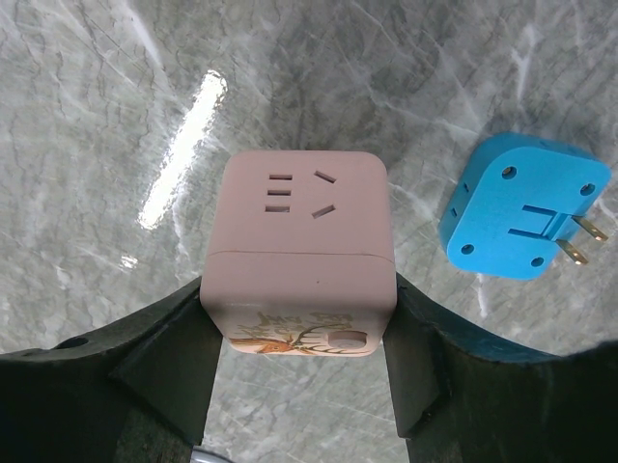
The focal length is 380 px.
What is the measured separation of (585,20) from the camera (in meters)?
0.137

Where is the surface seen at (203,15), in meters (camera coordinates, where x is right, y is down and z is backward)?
(-0.041, -0.078, -0.136)

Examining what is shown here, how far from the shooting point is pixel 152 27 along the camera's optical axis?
0.454ft

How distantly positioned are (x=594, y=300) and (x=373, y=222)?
177mm

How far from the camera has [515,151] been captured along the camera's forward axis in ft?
0.486

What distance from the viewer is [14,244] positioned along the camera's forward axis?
7.69 inches

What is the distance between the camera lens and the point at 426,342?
0.082m

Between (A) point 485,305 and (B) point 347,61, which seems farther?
(A) point 485,305

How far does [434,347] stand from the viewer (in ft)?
0.257

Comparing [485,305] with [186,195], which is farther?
[485,305]

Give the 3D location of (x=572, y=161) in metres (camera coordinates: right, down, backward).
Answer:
(0.102, -0.027, -0.150)

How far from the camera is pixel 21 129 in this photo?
160 mm

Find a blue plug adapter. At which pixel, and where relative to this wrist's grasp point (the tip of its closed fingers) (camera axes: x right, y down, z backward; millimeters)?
(526,207), offset (96, -28, -14)

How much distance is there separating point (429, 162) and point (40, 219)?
0.622 ft

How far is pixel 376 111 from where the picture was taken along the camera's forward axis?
156 mm

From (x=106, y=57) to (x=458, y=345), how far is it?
15.7 cm

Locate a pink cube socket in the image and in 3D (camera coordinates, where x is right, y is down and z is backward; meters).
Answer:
[299, 222], at (-0.005, -0.002, -0.120)

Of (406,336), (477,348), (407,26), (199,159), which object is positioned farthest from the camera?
(199,159)

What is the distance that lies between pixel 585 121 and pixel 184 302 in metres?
0.171
